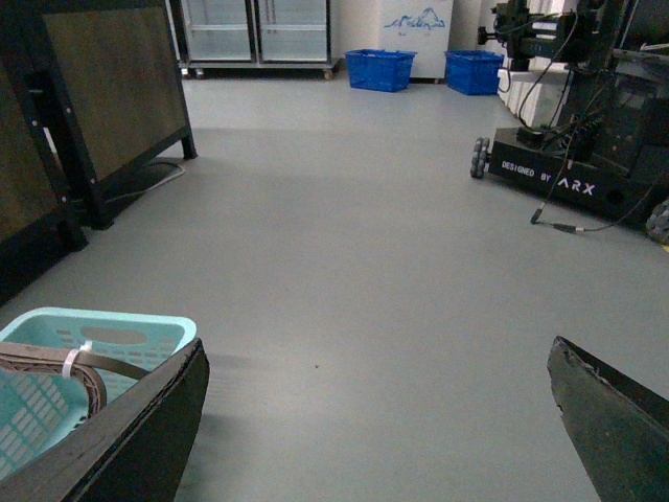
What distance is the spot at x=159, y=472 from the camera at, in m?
It's roughly 0.078 meters from the lens.
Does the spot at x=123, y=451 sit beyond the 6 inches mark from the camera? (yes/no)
no
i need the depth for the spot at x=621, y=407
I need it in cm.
7.6 centimeters, roughly.
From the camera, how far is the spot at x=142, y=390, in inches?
The depth is 3.0 inches.
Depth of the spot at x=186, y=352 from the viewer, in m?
Somewhere near 0.090 meters.
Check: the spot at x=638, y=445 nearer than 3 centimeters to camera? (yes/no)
no
